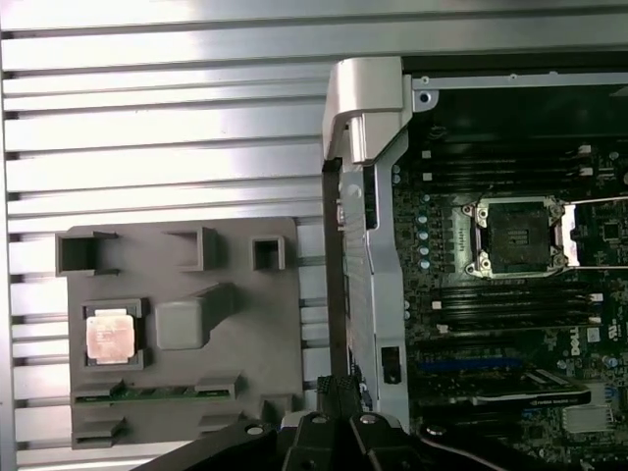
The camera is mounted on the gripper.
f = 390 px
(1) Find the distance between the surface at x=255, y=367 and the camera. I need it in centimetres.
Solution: The surface at x=255, y=367 sits about 36.7 centimetres away.
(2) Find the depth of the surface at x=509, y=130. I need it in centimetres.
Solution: Around 33.0 centimetres.
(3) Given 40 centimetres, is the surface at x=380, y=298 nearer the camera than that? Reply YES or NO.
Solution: YES
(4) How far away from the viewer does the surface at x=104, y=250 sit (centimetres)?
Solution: Maybe 36.9 centimetres.
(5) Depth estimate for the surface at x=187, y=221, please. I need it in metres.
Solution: That's 0.372 metres.
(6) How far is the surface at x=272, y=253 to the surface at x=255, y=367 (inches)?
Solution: Estimated: 4.3 inches.
